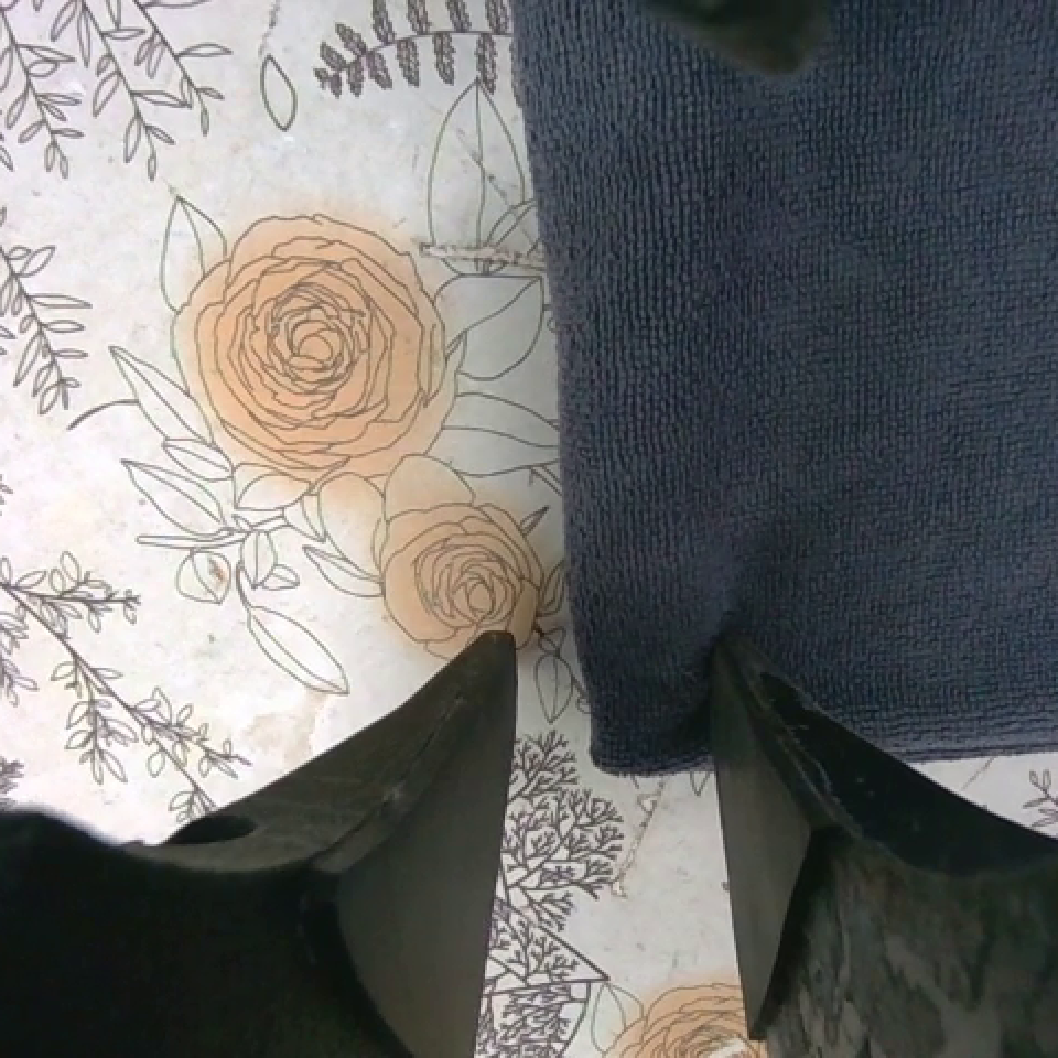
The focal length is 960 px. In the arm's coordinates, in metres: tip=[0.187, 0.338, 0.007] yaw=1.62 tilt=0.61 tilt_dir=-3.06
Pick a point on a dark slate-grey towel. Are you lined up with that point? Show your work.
Dark slate-grey towel: pixel (1050, 296)
Where the gripper would land if it went straight down: (609, 651)
Offset right in the picture ≈ 0.061 m
Offset up in the picture ≈ 0.054 m
Picture right, in the arm's axes = (cos(yaw), sin(yaw)) = (cos(1.62), sin(1.62)) = (-0.049, 0.999)
Picture up, in the arm's axes = (-sin(yaw), cos(yaw)) = (-0.999, -0.049)
Move = offset right * picture right + offset up * picture up = 0.061 * (-0.049, 0.999) + 0.054 * (-0.999, -0.049) = (-0.057, 0.058) m
Target = tip + move = (0.187, 0.338) + (-0.057, 0.058) = (0.130, 0.396) m
Length of the move = sqrt((-0.057)^2 + 0.058^2) = 0.081 m
Lined up (within 0.02 m)? 0.081 >= 0.02, so no
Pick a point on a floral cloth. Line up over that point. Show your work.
Floral cloth: pixel (115, 472)
Where the gripper would land if it went straight down: (609, 651)
Offset right in the picture ≈ -0.078 m
Offset up in the picture ≈ 0.028 m
Picture right, in the arm's axes = (cos(yaw), sin(yaw)) = (cos(1.62), sin(1.62)) = (-0.049, 0.999)
Picture up, in the arm's axes = (-sin(yaw), cos(yaw)) = (-0.999, -0.049)
Move = offset right * picture right + offset up * picture up = -0.078 * (-0.049, 0.999) + 0.028 * (-0.999, -0.049) = (-0.024, -0.079) m
Target = tip + move = (0.187, 0.338) + (-0.024, -0.079) = (0.163, 0.259) m
Length of the move = sqrt((-0.024)^2 + (-0.079)^2) = 0.083 m
Already lined up (within 0.02 m)? 0.083 >= 0.02, so no
